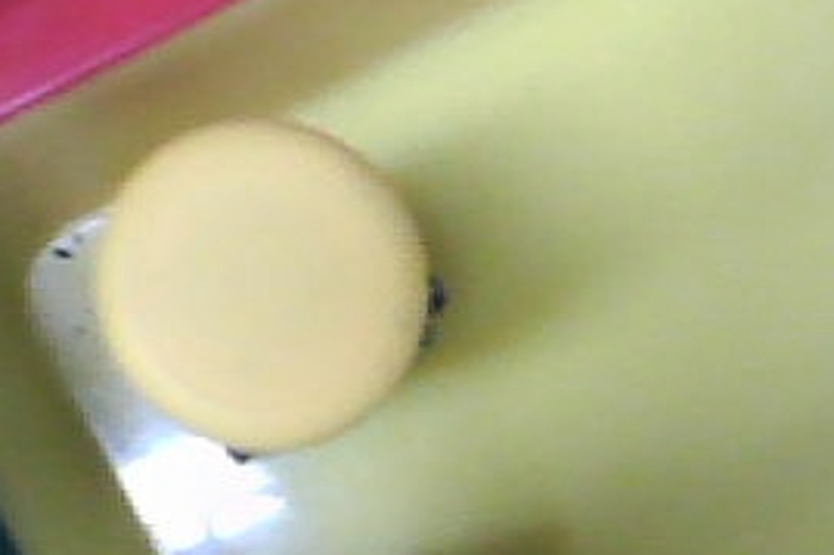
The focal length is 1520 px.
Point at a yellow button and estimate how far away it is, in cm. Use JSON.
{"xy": [258, 258], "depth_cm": 17.7}
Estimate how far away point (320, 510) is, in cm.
25.5
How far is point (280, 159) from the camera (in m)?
0.177
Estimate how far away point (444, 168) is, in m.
0.254
